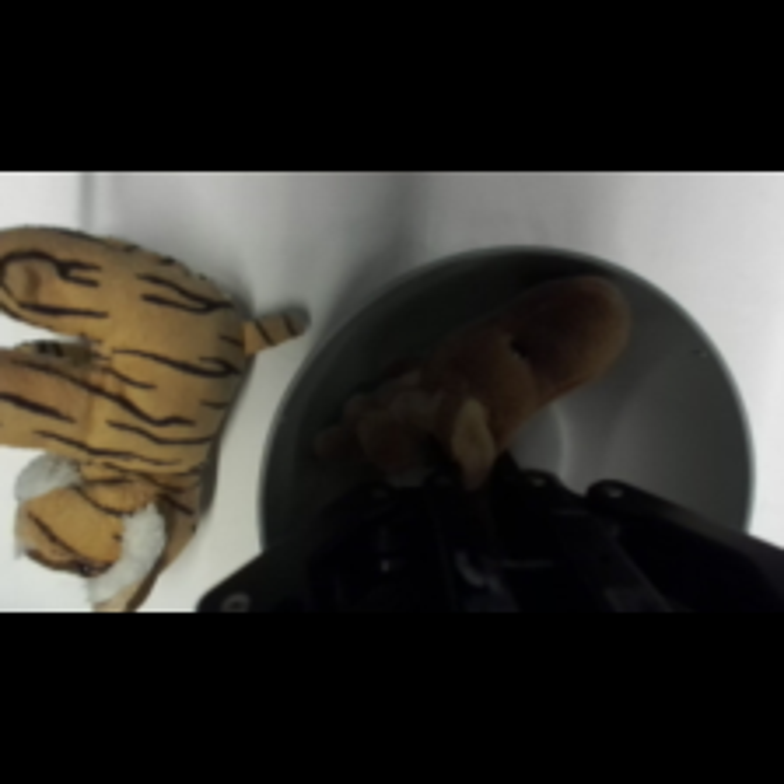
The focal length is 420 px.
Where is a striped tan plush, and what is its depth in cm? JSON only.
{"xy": [110, 393], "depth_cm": 14.1}
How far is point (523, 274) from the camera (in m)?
0.152
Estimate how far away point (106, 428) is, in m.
0.144
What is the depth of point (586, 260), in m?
0.146
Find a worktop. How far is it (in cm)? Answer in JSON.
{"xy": [369, 218], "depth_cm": 19.4}
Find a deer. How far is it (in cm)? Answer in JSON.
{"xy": [481, 376], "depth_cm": 13.3}
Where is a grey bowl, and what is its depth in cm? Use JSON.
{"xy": [691, 411], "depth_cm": 17.3}
